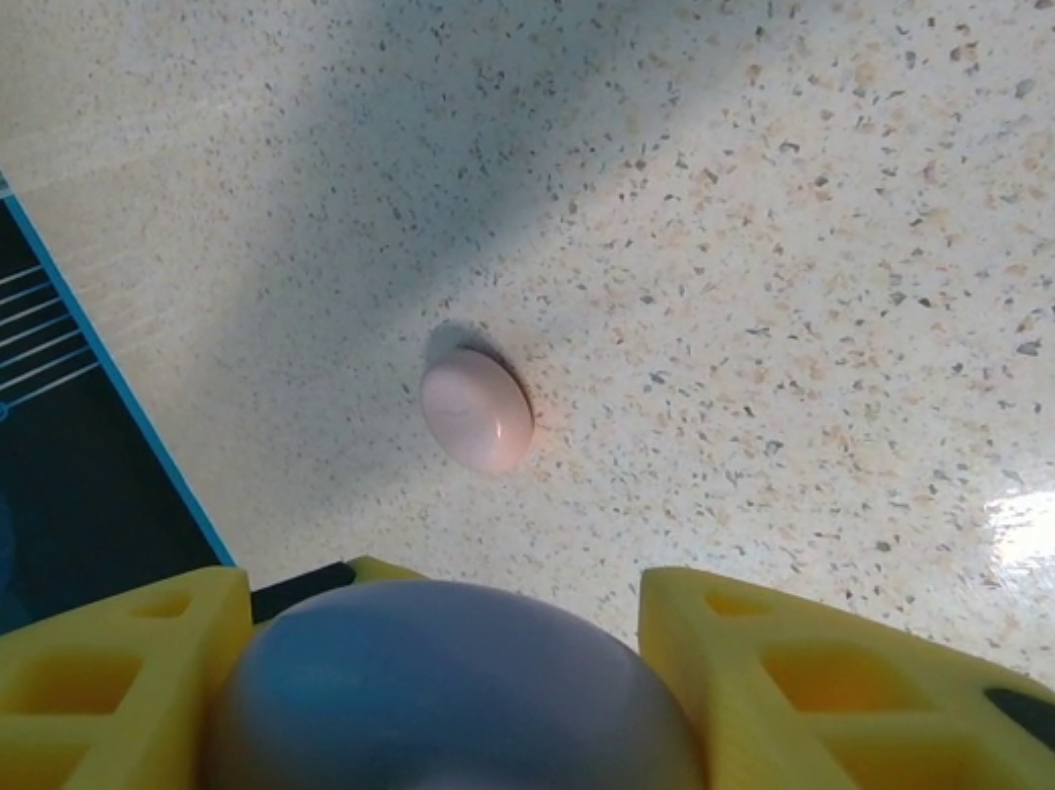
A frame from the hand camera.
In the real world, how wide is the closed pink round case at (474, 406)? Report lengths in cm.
4.7
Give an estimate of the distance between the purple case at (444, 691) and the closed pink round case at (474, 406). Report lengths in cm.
22.0
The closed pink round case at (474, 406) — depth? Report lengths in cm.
28.7
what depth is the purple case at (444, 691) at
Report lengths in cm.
6.7
